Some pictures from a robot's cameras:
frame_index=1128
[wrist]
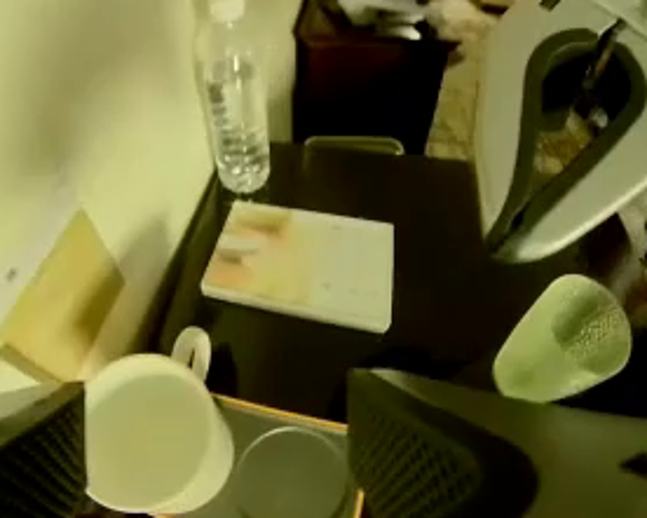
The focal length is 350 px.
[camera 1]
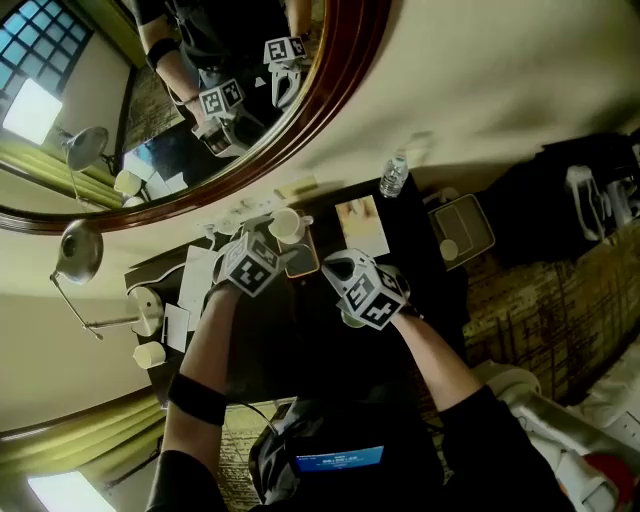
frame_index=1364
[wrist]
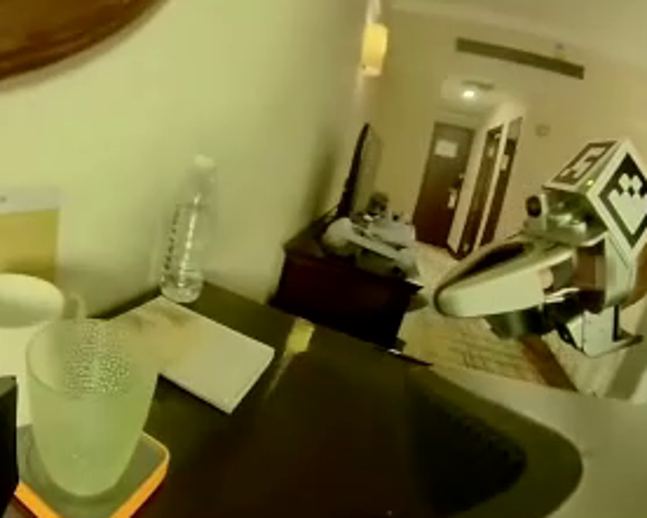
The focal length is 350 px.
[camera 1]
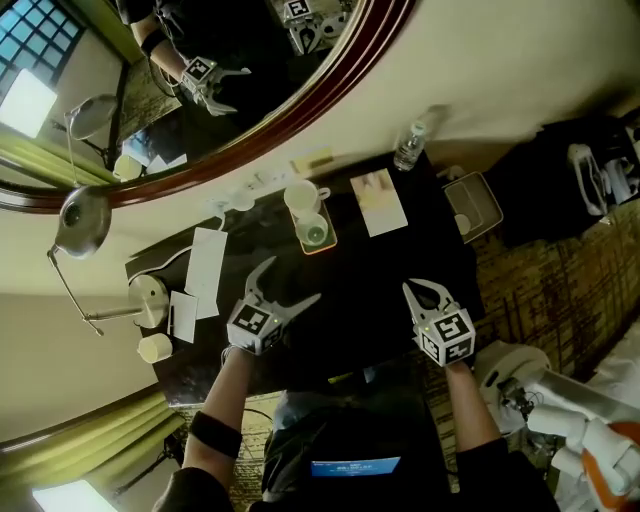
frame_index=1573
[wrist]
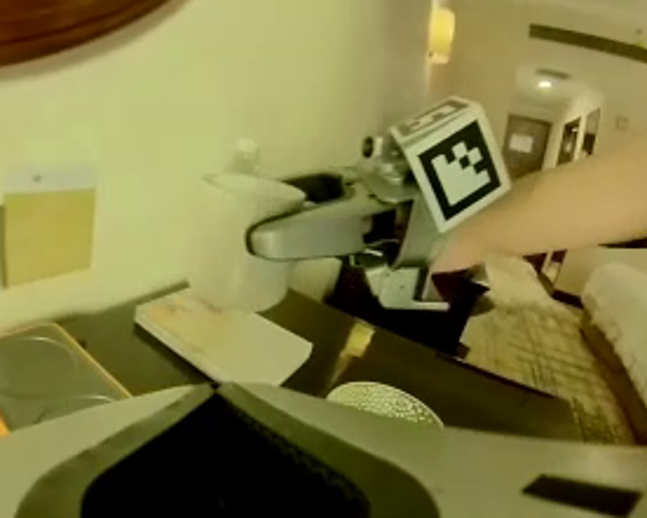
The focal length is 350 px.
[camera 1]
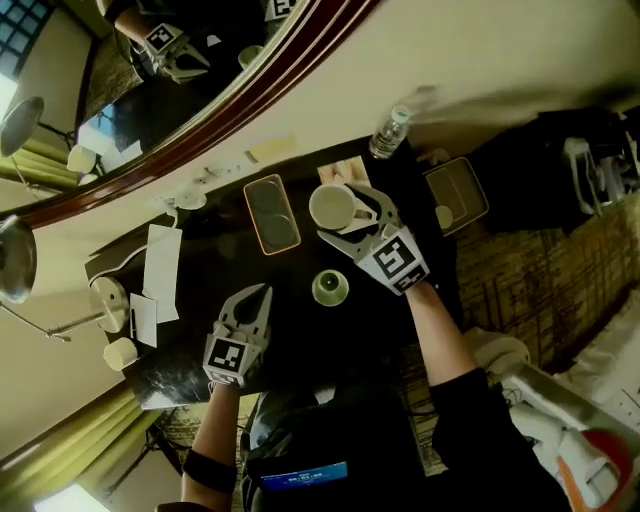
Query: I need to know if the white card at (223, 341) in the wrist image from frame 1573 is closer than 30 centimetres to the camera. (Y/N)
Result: N
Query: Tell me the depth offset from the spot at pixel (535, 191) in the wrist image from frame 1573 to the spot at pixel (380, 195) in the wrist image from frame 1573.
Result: -365.6 centimetres
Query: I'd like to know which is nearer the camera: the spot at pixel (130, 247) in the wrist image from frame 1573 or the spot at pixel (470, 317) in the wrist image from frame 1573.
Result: the spot at pixel (130, 247) in the wrist image from frame 1573
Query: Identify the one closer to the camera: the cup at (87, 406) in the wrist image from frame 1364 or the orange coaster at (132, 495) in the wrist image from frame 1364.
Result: the cup
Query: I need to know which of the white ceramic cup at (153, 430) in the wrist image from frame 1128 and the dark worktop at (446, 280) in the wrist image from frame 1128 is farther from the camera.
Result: the dark worktop
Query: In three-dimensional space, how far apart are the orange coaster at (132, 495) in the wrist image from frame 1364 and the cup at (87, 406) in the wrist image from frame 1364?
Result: 9.4 centimetres
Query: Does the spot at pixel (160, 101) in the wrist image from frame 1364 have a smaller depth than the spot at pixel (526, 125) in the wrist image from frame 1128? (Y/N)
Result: N
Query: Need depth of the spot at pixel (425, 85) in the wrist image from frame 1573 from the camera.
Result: 221.3 centimetres
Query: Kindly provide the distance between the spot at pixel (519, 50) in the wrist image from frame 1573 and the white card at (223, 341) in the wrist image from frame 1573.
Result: 458.6 centimetres
